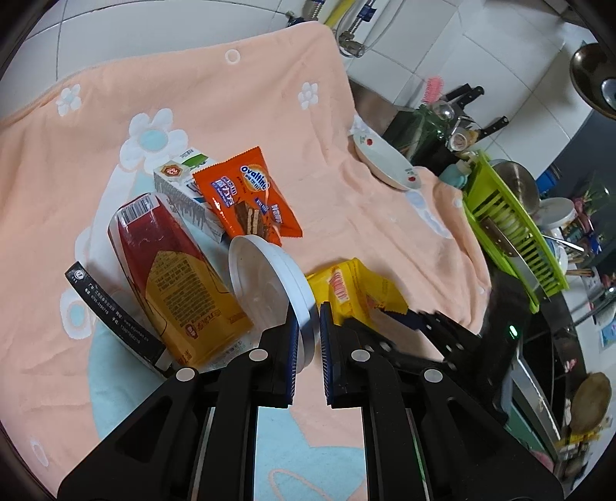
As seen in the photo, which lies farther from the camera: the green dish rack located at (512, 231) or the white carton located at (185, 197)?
the green dish rack
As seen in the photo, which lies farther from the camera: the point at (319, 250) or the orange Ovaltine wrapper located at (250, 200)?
the point at (319, 250)
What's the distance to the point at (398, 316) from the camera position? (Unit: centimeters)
23.0 centimeters
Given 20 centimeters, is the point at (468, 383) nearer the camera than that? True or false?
true
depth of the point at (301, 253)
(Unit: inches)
10.6 inches
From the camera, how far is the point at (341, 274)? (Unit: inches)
9.5 inches
